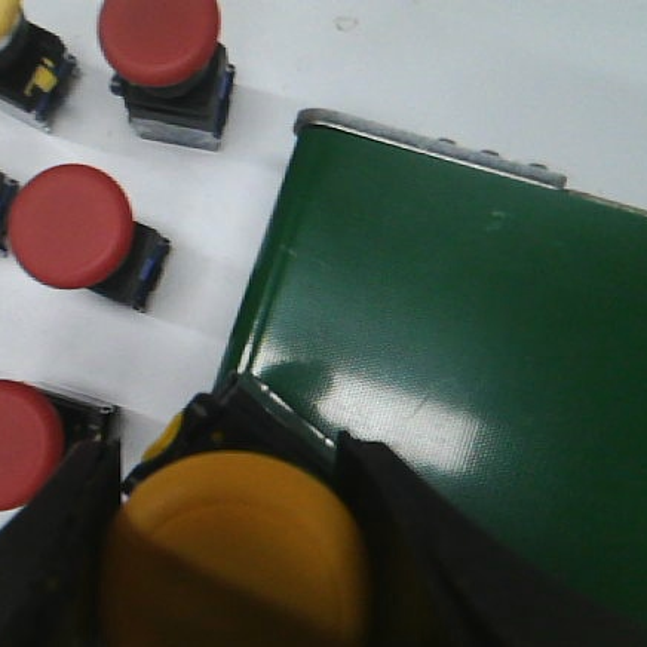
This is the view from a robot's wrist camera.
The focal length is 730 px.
### width check, the red button @ (71,215) vs 0.08 m: is it wider
No

### i need the depth for the red button @ (71,215)
Give it in m.
Around 0.216 m

